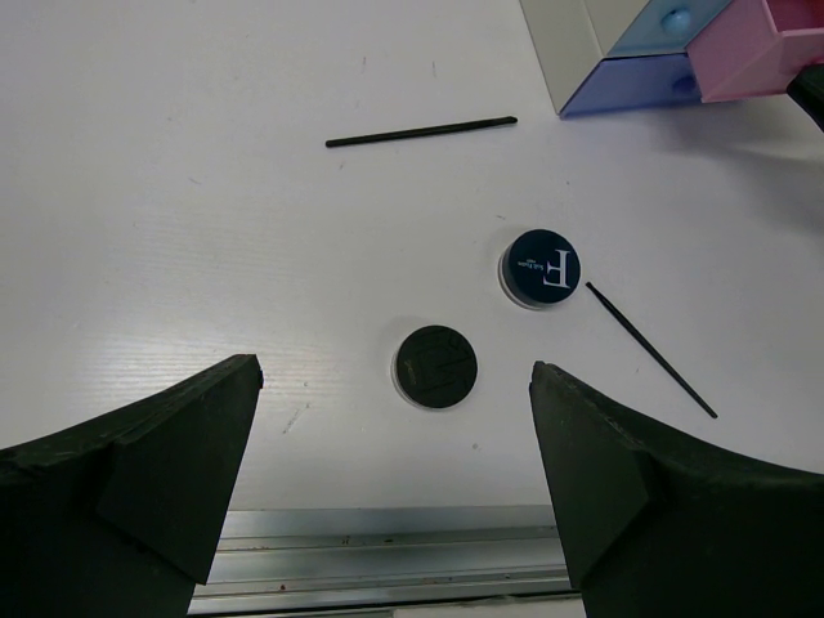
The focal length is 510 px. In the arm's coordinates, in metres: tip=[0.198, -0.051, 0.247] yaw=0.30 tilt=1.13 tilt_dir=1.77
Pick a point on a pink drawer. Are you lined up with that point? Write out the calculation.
Pink drawer: at (756, 45)
Spot straight below the gripper: (337, 410)
Gap right in the picture ≈ 0.273 m
Gap up in the picture ≈ 0.252 m
Picture right, in the arm's axes = (cos(yaw), sin(yaw)) = (cos(0.30), sin(0.30)) = (0.955, 0.296)
Picture up, in the arm's axes = (-sin(yaw), cos(yaw)) = (-0.296, 0.955)
Move = gap right × picture right + gap up × picture up = 0.273 × (0.955, 0.296) + 0.252 × (-0.296, 0.955) = (0.186, 0.321) m
New position = tip + move = (0.198, -0.051) + (0.186, 0.321) = (0.384, 0.270) m
Length of the move = √(0.186² + 0.321²) = 0.371 m
Lined up (within 0.02 m)? 0.371 ≥ 0.02, so no
